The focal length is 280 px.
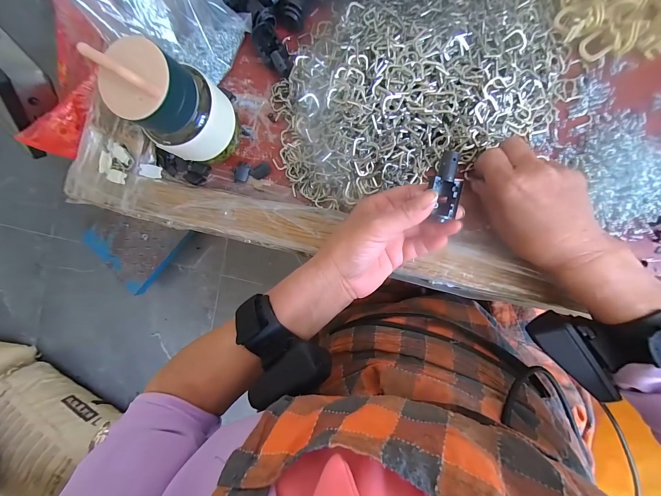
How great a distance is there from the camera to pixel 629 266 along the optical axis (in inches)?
7.53

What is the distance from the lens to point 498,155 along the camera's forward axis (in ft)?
0.769

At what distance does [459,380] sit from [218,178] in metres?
0.316

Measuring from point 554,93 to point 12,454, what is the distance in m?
1.775

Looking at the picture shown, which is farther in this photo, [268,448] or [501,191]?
[501,191]

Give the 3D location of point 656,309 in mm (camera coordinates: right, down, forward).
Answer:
(209, 39, 182)

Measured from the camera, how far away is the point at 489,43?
24.0cm

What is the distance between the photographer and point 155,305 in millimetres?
1263

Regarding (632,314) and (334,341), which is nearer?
(632,314)

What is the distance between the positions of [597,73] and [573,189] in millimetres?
140

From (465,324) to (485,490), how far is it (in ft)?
0.772

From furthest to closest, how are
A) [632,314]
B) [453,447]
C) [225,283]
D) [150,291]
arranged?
[150,291], [225,283], [632,314], [453,447]

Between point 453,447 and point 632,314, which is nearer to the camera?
point 453,447

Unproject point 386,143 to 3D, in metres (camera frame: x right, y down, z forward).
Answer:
(0.052, -0.097, 0.264)

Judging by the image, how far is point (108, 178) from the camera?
1.064 feet

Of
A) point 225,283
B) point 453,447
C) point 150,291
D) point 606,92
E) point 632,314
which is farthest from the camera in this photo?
point 150,291

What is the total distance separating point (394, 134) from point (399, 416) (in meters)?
0.225

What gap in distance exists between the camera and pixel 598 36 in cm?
25.7

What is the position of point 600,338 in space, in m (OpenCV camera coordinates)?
(0.200, 0.067, 0.210)

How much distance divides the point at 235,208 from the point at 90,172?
0.190 meters

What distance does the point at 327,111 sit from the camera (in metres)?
0.266

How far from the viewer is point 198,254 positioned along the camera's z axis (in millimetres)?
1168

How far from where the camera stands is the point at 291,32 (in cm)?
31.1
